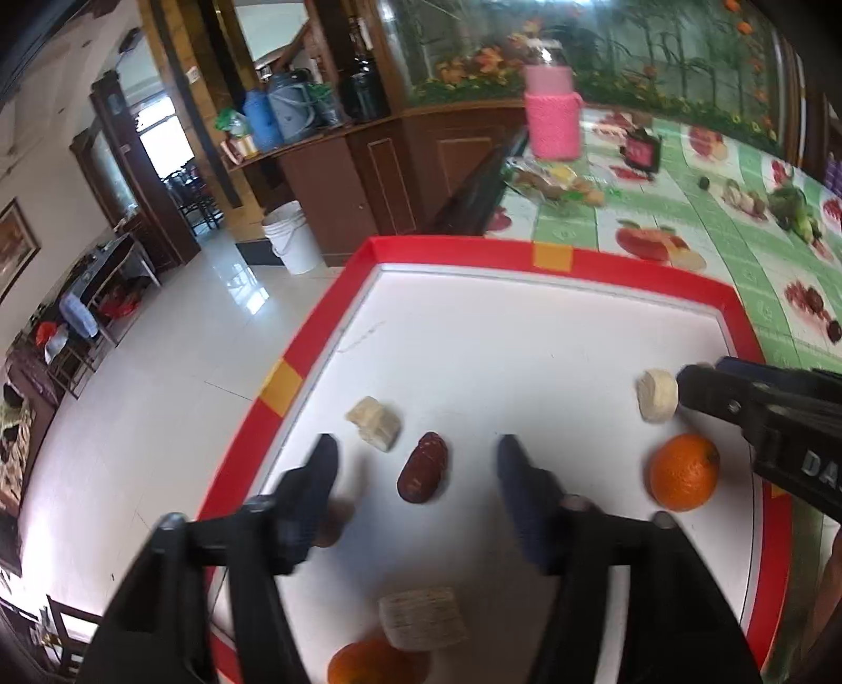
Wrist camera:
Question: The red-rimmed white tray located at (x=480, y=340) to the wrinkled red date located at (x=422, y=473), how far? Measure in m. Round it.
Answer: 0.08

Question: check: width of the wrinkled red date < 0.03 metres? Answer yes or no.
Answer: yes

Question: Estimate how far from the lens the wrinkled red date is. Measure in m. Round it.
Answer: 0.12

